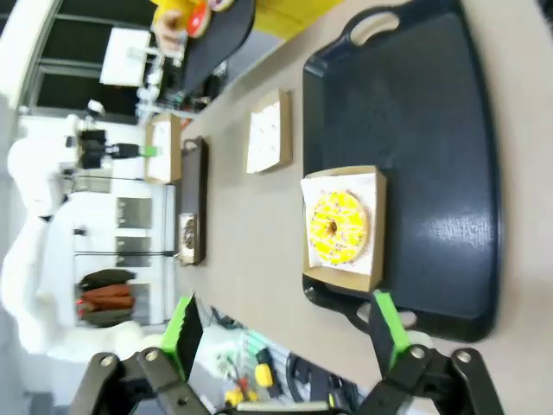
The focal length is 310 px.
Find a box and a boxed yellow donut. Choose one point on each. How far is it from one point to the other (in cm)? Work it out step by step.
Box: pixel (164, 168), depth ≈ 61.0 cm
Boxed yellow donut: pixel (344, 198), depth ≈ 38.2 cm
Gap across the image ≈ 32.4 cm
Depth gap = 61.0 − 38.2 = 22.8 cm
Straight-line distance = √(gap across the image² + depth gap²) = √(32.4² + 22.8²) = 39.6 cm
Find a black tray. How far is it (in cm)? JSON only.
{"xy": [396, 103], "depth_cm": 35.4}
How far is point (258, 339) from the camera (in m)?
0.890
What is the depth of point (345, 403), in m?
0.550
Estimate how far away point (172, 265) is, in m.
4.149
